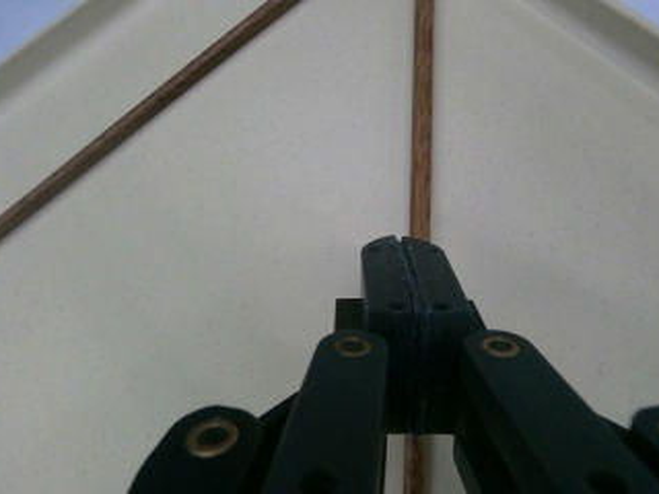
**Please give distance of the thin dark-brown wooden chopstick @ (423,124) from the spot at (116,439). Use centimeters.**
I'd say 14.1 centimeters.

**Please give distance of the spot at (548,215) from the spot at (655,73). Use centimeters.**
I'd say 5.9 centimeters.

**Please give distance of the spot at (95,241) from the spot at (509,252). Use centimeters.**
I'd say 14.2 centimeters.

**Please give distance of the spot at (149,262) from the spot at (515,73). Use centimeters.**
I'd say 14.2 centimeters.

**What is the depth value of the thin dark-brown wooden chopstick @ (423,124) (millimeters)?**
Looks like 151 millimeters.

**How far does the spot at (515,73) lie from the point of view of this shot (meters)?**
The spot at (515,73) sits about 0.150 meters away.

